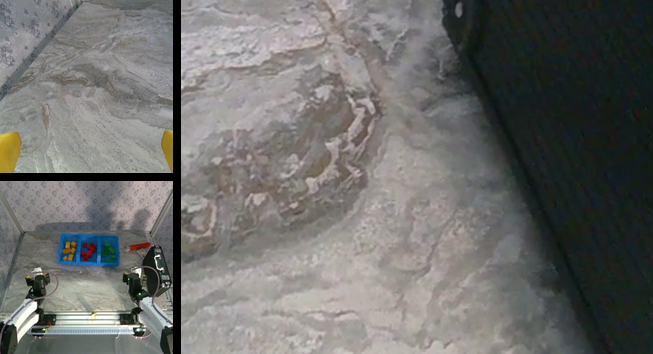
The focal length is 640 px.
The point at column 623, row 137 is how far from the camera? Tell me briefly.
Maybe 188 mm.

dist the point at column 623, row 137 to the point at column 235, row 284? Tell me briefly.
About 122 mm.

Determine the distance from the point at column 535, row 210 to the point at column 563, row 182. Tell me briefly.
The distance is about 17 mm.

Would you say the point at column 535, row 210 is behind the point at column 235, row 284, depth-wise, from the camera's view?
yes

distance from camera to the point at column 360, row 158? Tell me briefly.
About 237 mm.

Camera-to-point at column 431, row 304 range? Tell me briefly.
214 mm, roughly.

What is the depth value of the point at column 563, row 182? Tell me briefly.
Roughly 214 mm from the viewpoint.

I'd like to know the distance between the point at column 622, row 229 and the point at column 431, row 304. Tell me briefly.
I'd say 63 mm.

